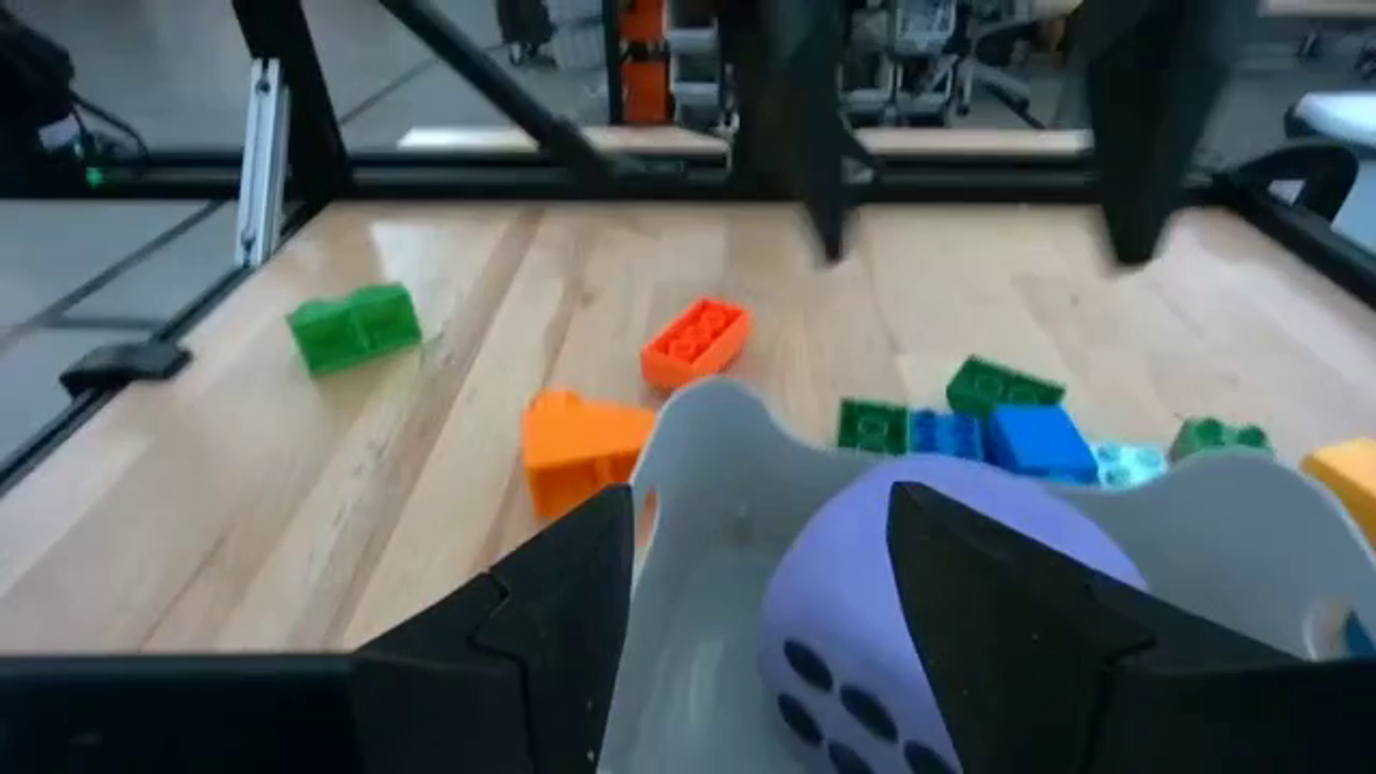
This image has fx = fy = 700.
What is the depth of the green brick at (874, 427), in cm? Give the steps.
Real size ≈ 3.1 cm
Edge pixels: (838, 422), (909, 432)
Size in pixels = √((909 − 838)² + (432 − 422)²) = 72 px
Distance from the camera = focal length × real size / size in pixels = 700 × 3.1 / 72 = 30.1 cm
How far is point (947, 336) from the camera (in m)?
0.402
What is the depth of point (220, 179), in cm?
56.2
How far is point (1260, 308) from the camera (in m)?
0.425
